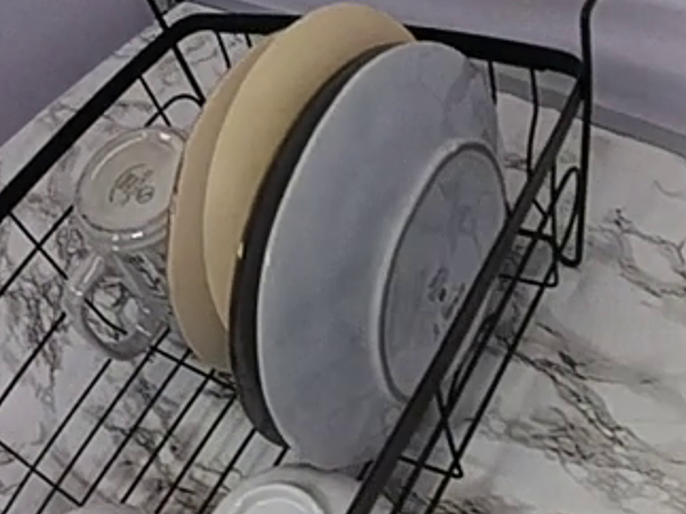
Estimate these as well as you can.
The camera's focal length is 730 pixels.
Judge whether the spot at <296, 272> lies more than 30 inches away from the camera. (yes/no)
no

Judge whether the spot at <357, 173> lies more than 6 inches away from the camera. (yes/no)
yes

Judge whether the spot at <648, 449> lies more than 8 inches away from the camera. (yes/no)
yes

Judge whether the spot at <659, 364> lies more than 30 inches away from the camera. (yes/no)
no

